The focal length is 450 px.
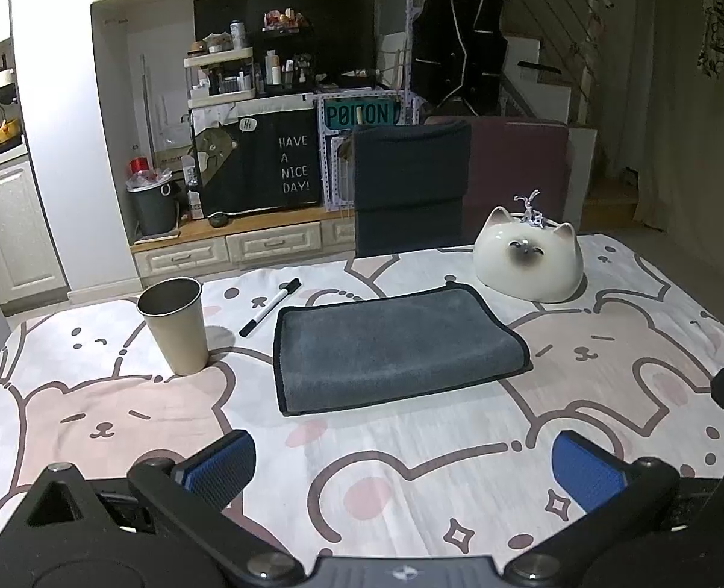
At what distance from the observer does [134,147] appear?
7.013 ft

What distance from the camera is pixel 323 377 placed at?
1.618 ft

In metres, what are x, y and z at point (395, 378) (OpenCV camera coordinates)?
(0.036, 0.093, 0.491)

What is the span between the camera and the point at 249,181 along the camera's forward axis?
2157mm

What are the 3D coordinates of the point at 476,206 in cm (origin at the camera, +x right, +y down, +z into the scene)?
(54.8, -42.9, 211.9)

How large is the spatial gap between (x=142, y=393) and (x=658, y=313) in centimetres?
76.1

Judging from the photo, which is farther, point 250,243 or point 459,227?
point 250,243

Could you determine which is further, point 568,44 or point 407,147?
point 568,44

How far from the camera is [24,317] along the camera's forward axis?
201.3cm

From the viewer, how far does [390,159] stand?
1285 millimetres

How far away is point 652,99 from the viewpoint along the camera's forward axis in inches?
95.76

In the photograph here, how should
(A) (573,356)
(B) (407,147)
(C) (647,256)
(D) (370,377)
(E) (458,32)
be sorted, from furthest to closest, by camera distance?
(C) (647,256) → (E) (458,32) → (B) (407,147) → (A) (573,356) → (D) (370,377)

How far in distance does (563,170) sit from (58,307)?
110.47 inches

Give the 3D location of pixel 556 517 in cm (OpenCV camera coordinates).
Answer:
(17.7, 20.5, 34.9)

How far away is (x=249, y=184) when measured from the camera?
2160 millimetres

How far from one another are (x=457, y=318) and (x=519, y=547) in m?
0.330

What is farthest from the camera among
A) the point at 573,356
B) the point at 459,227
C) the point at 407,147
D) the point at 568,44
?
the point at 568,44

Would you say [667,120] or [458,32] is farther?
[667,120]

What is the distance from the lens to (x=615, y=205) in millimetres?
2586

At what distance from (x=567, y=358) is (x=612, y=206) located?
8.374 ft

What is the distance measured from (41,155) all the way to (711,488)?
7.938 ft

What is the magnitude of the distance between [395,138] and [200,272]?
4.551 feet

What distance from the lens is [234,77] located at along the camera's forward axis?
6.261 feet
